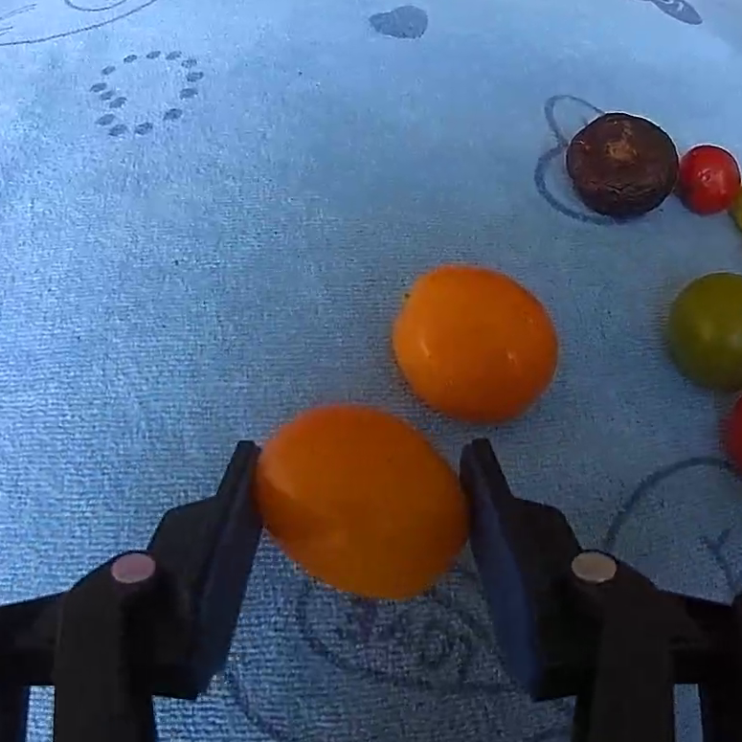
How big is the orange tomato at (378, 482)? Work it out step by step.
Actual span ~ 3.3 cm
Edges: (298, 564), (423, 438)
Apparent span = sqrt((423 - 298)**2 + (564 - 438)**2) = 177 px
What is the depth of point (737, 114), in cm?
25.4
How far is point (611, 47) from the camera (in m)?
0.282
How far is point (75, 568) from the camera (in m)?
0.114
